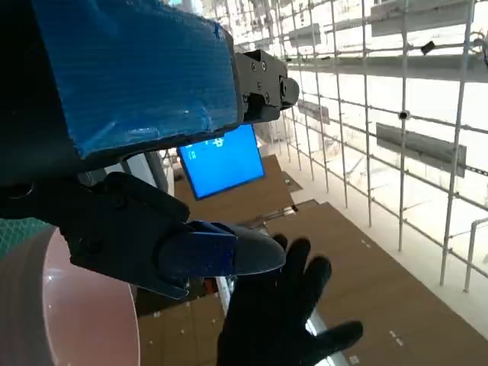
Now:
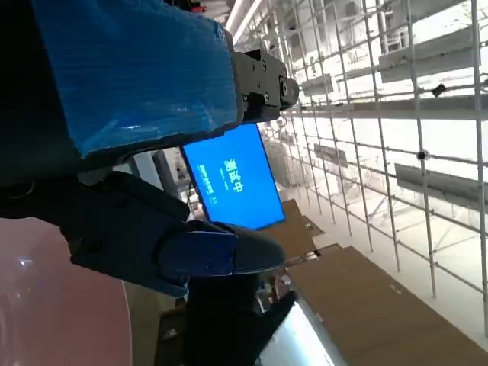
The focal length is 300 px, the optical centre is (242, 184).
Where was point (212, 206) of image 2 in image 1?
[190, 160]
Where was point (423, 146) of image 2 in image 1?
[405, 106]
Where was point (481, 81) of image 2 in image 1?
[471, 40]
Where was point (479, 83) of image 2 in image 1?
[469, 42]
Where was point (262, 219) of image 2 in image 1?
[242, 176]
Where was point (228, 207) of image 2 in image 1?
[207, 163]
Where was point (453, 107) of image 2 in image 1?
[439, 67]
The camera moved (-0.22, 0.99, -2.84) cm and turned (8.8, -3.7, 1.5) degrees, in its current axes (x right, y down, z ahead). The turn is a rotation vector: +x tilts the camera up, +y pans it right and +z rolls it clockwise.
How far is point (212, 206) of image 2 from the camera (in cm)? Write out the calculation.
Same point in image 1: (190, 160)
Lens distortion: small
With the camera's turn undone = (190, 160) rotated by (-8.8, 3.7, -1.5) degrees = (210, 207)
Parallax in x = 210 - 212 = -2 px, too small to triangulate
Depth ≈ 141.3 cm
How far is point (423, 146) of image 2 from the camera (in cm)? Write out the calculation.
Same point in image 1: (405, 106)
Lens distortion: small
With the camera's turn undone = (405, 106) rotated by (-8.8, 3.7, -1.5) degrees = (424, 147)
Parallax in x = 424 - 423 = 1 px, too small to triangulate
Depth ≈ 316.6 cm
